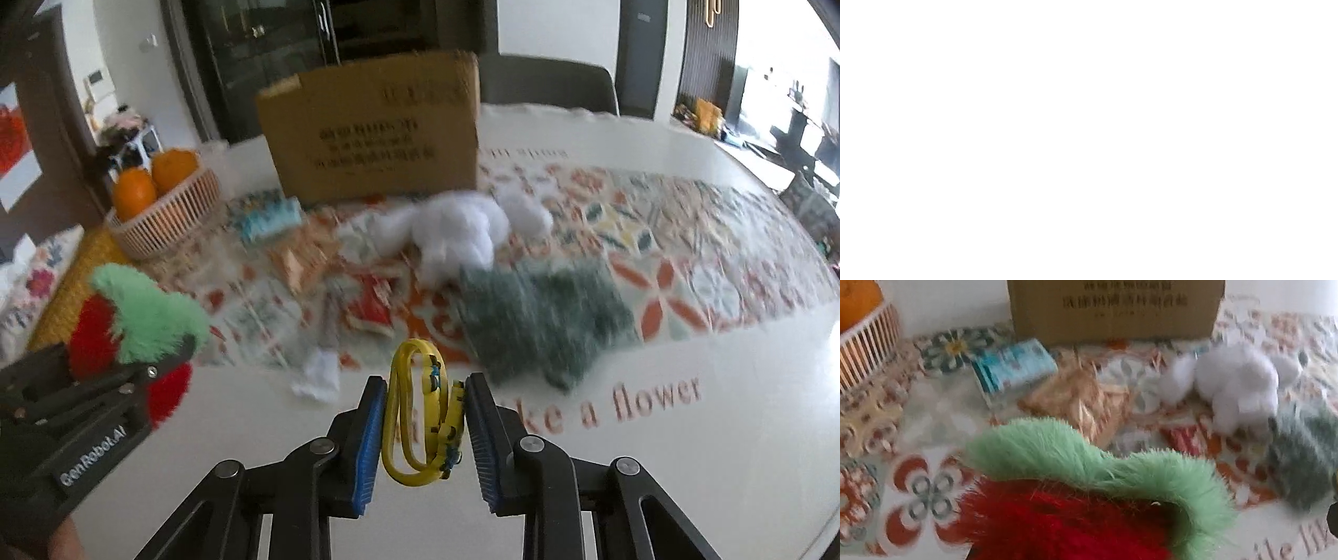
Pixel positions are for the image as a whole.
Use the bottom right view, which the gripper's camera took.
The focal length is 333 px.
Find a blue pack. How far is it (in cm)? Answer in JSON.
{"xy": [1013, 370], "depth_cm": 29.9}
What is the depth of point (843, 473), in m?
0.257
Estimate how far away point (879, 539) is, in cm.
21.8
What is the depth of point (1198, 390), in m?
0.288
